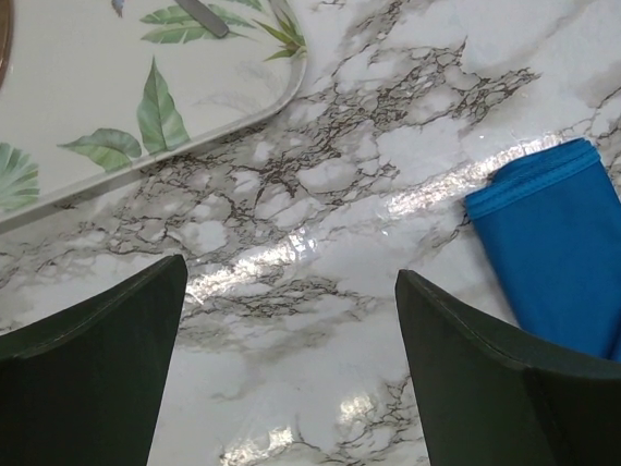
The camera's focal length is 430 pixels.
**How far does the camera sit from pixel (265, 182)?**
I'd estimate 29.4 centimeters.

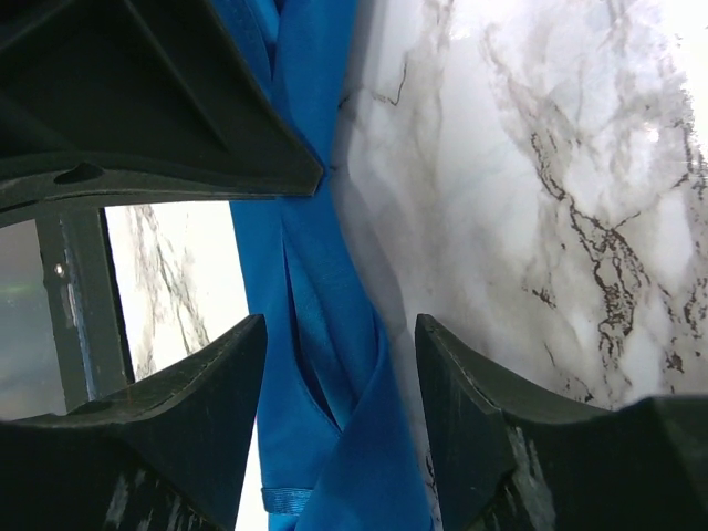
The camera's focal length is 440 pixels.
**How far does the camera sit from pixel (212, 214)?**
I'd estimate 22.9 centimeters.

